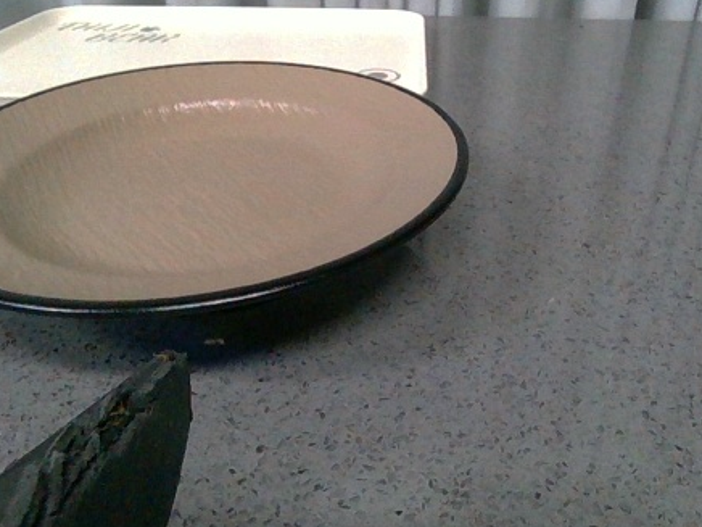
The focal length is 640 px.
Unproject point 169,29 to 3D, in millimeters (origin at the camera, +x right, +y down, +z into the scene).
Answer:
(-178, -230, 626)

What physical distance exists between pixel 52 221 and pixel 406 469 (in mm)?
185

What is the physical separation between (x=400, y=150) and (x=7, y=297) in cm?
17.0

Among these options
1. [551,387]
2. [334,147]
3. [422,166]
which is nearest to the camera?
[551,387]

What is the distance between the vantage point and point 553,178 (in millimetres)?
349

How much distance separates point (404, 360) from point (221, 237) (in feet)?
0.32

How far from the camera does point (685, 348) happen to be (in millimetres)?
229

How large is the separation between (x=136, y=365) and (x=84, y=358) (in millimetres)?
20

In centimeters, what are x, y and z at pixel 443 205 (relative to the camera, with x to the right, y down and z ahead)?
(3.3, -2.1, 22.9)

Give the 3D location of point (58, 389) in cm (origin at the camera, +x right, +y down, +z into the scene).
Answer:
(-9.8, 4.2, 22.2)

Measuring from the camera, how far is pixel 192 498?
184mm

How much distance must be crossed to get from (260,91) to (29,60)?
1.018 feet

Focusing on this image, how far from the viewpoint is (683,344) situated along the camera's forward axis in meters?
0.23

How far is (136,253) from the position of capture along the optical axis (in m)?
0.27

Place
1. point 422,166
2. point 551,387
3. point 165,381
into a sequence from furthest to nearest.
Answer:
point 422,166
point 551,387
point 165,381

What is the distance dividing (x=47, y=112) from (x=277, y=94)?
11.4 cm

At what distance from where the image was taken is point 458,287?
10.41 inches

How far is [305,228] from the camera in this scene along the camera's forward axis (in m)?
0.27

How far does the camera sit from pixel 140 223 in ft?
0.93

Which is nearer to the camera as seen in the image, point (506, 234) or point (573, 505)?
point (573, 505)

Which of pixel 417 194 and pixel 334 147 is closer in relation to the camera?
pixel 417 194

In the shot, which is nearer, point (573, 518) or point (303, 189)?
point (573, 518)

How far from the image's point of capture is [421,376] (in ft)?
0.73
